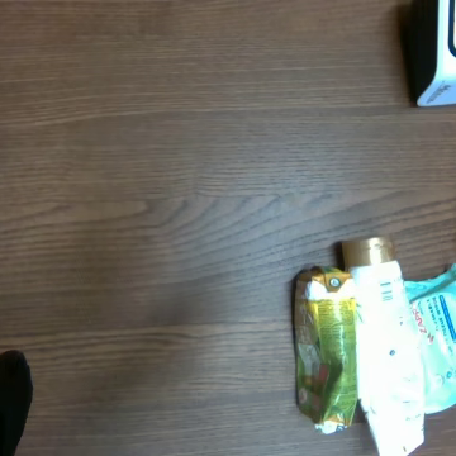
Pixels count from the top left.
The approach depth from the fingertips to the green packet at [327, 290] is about 23.0 cm.
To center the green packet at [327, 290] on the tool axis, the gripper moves 7.7 cm to the right and 13.5 cm down.
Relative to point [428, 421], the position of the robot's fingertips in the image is higher.
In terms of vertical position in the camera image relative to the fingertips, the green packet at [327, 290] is further up.
